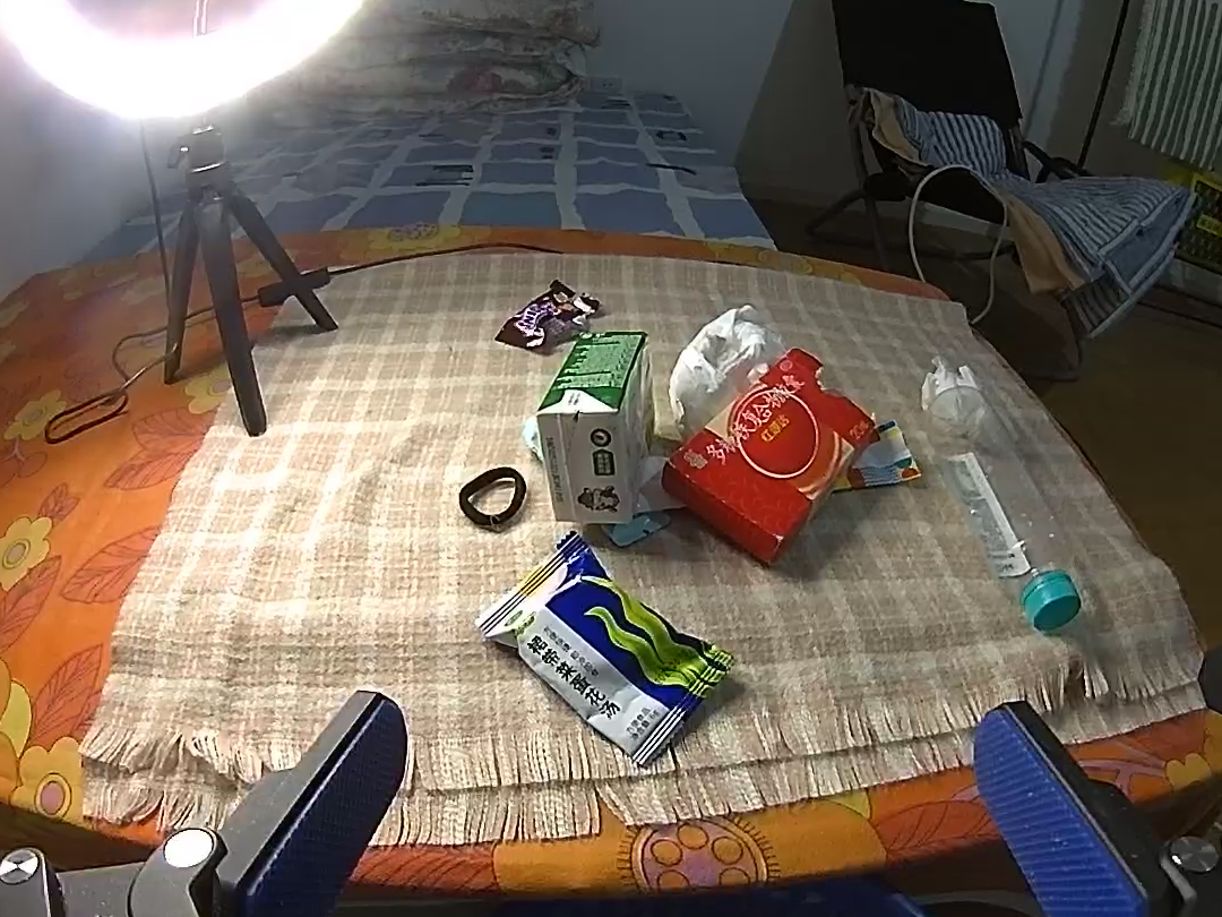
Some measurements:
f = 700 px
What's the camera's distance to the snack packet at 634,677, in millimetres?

304 mm.

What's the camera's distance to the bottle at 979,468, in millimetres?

476 mm.

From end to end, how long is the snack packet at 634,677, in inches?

4.0 in.

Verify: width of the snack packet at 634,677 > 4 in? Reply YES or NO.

NO.

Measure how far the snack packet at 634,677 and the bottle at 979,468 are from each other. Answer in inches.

12.2 in.

